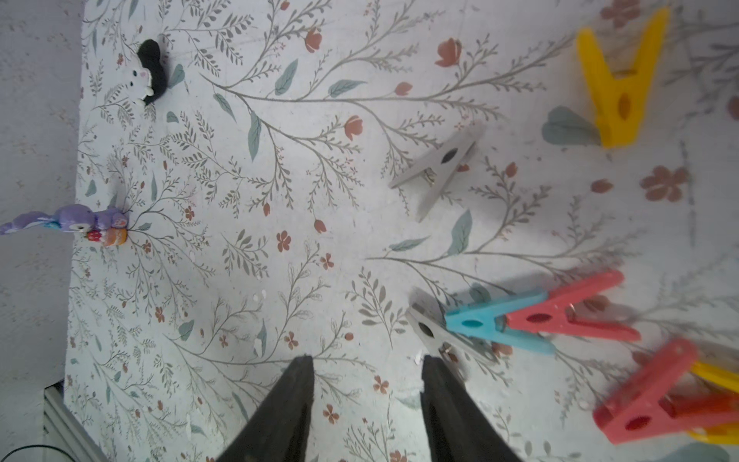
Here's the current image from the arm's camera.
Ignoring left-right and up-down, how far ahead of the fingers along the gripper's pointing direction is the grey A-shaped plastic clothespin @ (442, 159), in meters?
0.098 m
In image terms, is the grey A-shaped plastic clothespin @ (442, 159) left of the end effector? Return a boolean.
false
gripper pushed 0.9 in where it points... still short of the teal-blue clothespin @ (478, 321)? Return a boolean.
true
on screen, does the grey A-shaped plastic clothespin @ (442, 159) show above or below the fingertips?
above
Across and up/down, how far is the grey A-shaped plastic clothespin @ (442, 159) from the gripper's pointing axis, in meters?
right by 0.046 m, up by 0.051 m
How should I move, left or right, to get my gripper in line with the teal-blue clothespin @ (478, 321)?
right
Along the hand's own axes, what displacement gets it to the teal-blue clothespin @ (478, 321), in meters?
right by 0.065 m, down by 0.026 m, forward by 0.050 m
